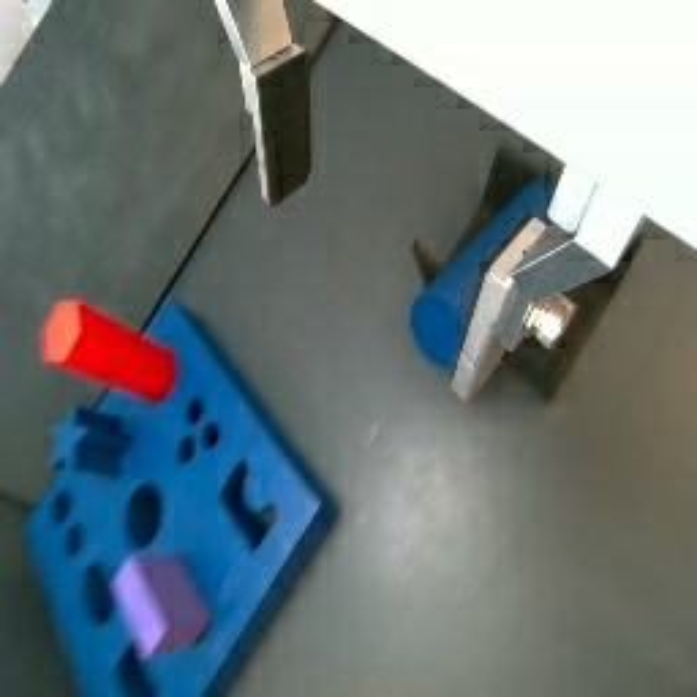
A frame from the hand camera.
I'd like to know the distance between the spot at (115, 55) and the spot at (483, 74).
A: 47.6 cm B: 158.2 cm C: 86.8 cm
A: 47.6 cm
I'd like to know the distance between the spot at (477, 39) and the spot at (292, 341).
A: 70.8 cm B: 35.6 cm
B: 35.6 cm
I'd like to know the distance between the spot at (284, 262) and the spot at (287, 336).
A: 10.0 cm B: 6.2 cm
B: 6.2 cm
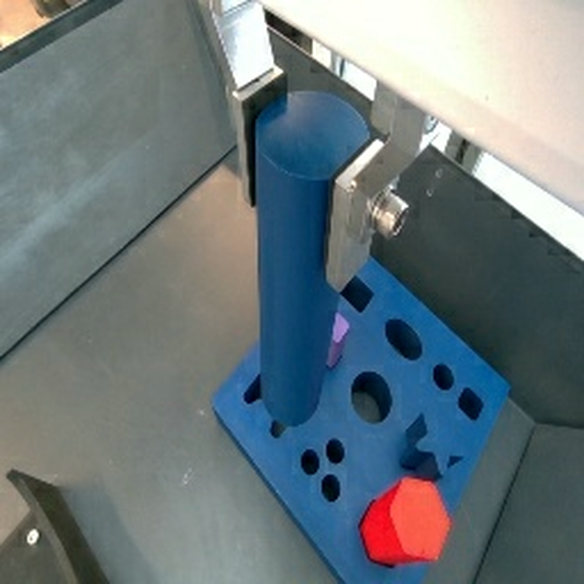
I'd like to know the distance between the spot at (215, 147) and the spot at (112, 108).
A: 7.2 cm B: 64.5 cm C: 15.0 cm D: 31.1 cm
C: 15.0 cm
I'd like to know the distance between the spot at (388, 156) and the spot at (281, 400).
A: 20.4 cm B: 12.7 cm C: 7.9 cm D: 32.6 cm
B: 12.7 cm
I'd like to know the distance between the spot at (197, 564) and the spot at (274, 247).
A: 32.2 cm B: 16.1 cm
A: 32.2 cm
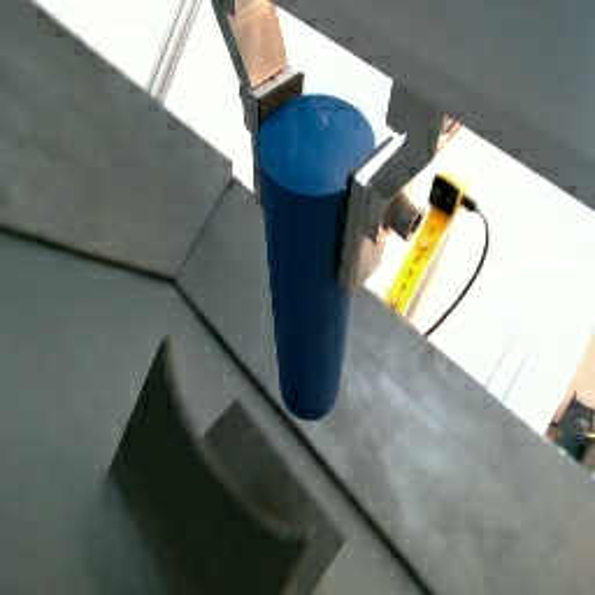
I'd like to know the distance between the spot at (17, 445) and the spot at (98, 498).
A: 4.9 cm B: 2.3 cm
A: 4.9 cm
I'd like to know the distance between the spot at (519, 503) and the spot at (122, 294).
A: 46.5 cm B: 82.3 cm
A: 46.5 cm
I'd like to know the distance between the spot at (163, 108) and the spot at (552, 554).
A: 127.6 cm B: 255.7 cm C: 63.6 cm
C: 63.6 cm
